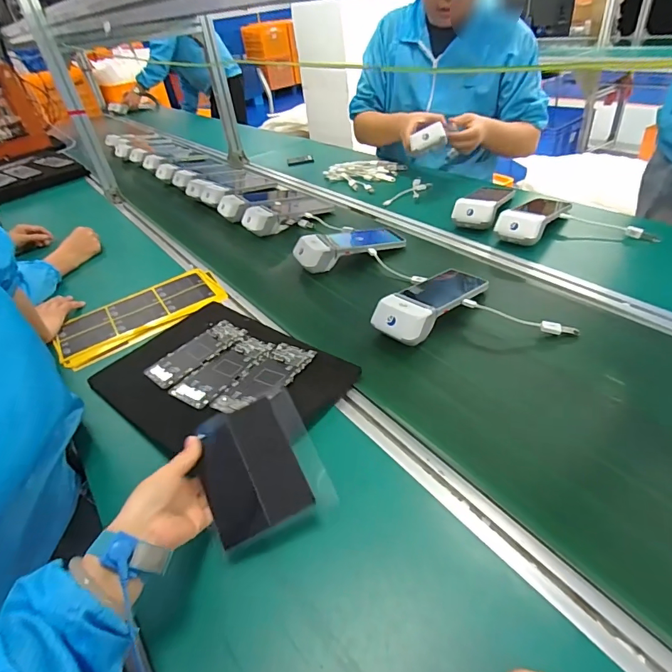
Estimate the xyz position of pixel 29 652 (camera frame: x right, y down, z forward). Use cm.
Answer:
(-21.4, 22.1, 30.3)

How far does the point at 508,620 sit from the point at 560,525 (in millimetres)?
113

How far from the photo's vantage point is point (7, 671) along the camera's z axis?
295 mm

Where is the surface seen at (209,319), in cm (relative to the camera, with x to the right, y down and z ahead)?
(-22.1, -2.9, 75.5)

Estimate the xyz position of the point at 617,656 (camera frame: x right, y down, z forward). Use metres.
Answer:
(0.227, 0.259, 0.350)

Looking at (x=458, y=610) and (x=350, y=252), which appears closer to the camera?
(x=458, y=610)

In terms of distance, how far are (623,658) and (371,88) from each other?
1505 millimetres

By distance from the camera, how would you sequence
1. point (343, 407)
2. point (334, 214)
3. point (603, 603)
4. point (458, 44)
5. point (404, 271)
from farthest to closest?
point (458, 44), point (334, 214), point (404, 271), point (343, 407), point (603, 603)

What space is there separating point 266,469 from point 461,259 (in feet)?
1.96

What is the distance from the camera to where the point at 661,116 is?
1030 millimetres

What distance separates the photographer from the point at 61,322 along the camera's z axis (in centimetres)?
82.1

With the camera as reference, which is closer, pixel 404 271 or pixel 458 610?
pixel 458 610

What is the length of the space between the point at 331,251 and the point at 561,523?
0.59 meters

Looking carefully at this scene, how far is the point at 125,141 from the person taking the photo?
189.4cm

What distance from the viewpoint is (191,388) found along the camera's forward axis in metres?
0.62

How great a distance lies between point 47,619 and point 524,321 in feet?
2.19

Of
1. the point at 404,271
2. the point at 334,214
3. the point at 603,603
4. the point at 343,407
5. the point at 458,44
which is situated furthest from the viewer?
the point at 458,44

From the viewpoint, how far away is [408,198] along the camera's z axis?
1137 mm

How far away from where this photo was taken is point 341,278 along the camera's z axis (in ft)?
2.80

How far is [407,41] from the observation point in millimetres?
1354

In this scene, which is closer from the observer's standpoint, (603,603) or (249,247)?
(603,603)

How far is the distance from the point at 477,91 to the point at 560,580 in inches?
52.29

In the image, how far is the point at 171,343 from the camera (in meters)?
0.72
